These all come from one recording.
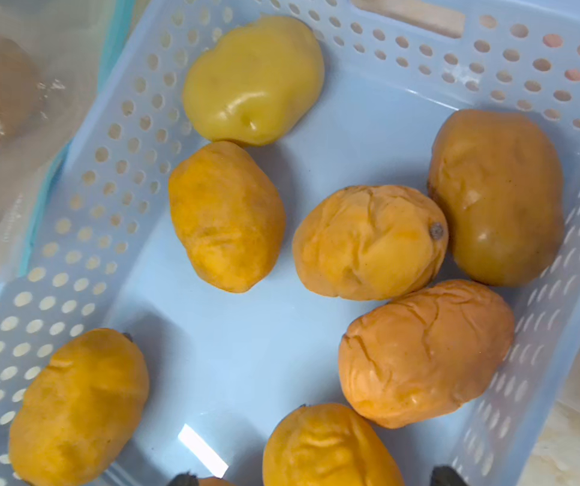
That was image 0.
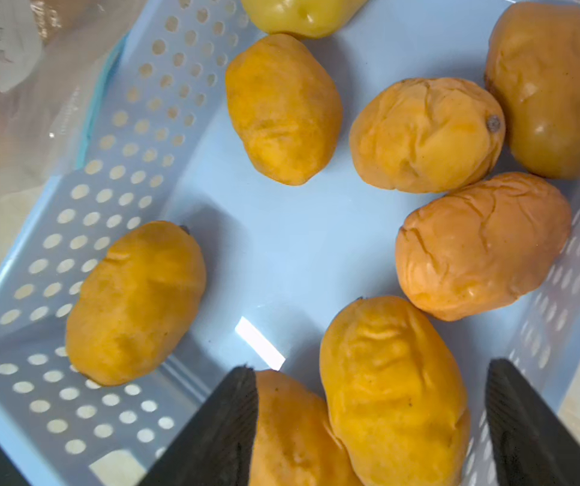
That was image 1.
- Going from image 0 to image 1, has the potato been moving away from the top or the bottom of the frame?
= the bottom
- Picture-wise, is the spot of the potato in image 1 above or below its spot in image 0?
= above
